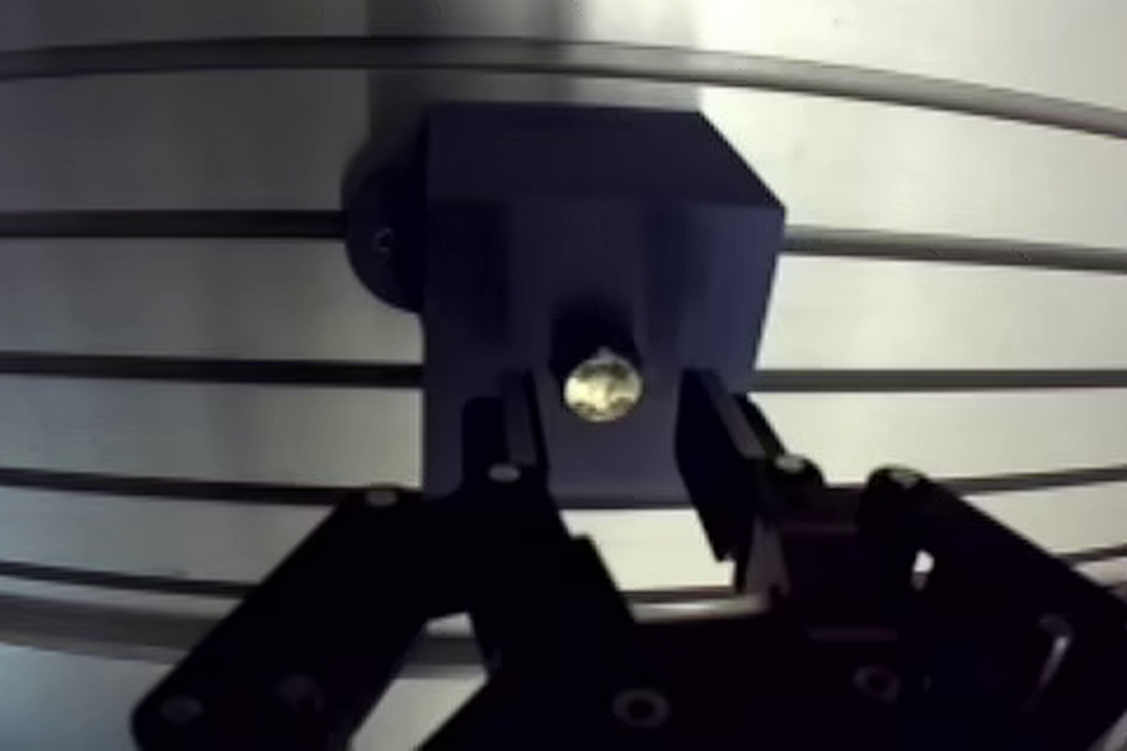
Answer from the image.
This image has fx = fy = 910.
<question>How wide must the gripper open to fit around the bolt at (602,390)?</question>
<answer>about 16 millimetres</answer>
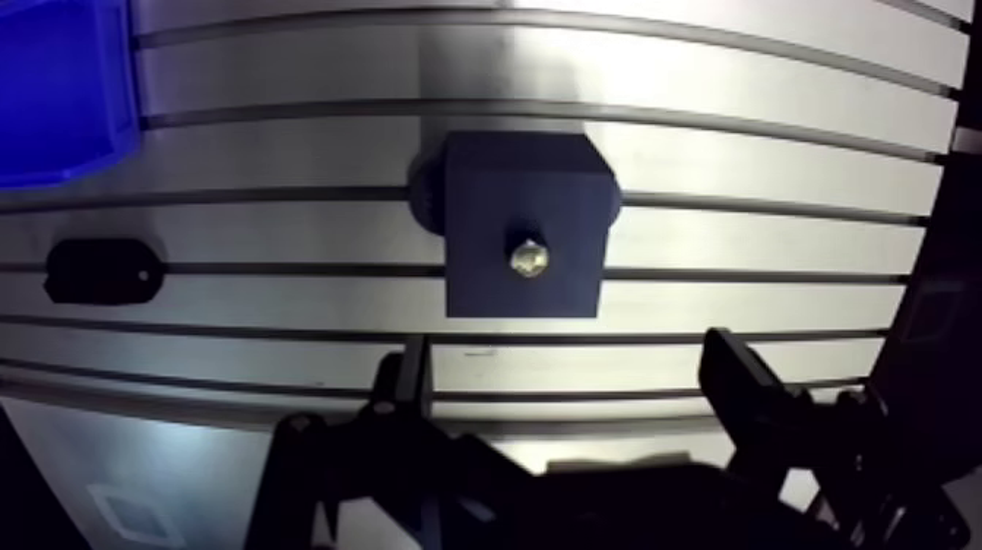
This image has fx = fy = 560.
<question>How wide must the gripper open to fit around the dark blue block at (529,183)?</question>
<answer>about 74 millimetres</answer>
